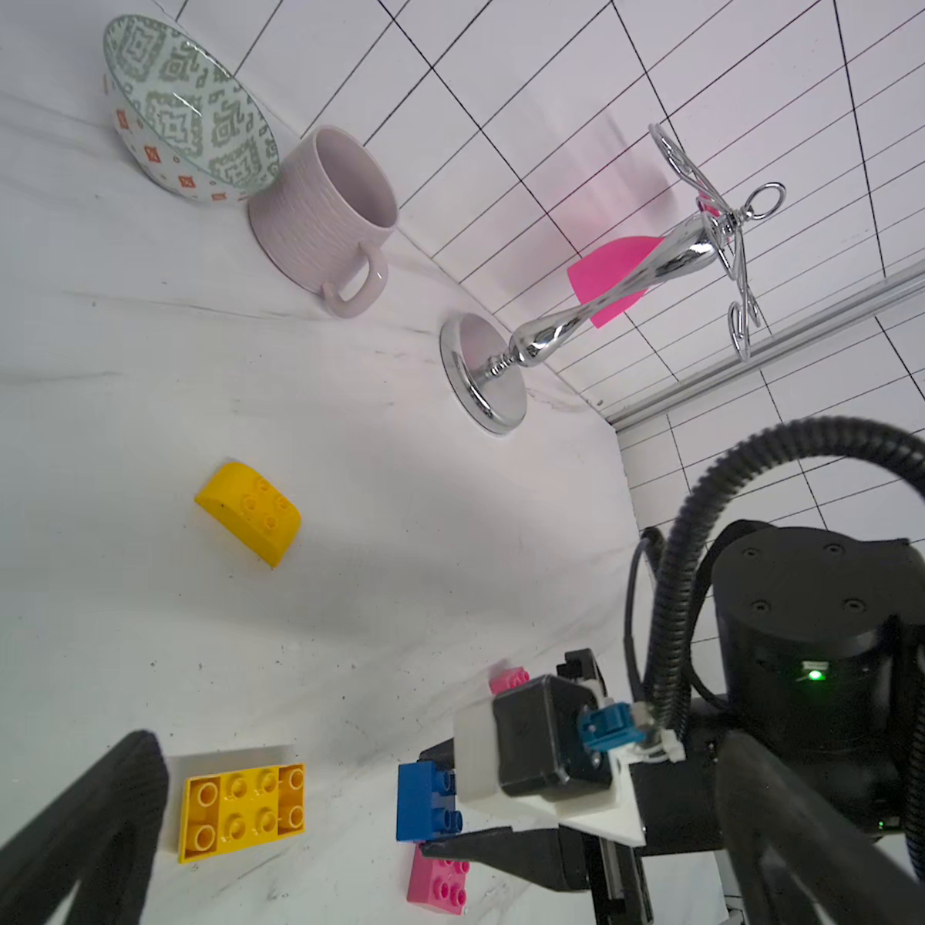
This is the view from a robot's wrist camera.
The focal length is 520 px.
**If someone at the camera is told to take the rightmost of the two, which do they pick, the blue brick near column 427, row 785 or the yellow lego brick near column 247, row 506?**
The blue brick

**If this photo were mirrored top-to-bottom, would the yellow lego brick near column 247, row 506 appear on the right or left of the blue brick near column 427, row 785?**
Left

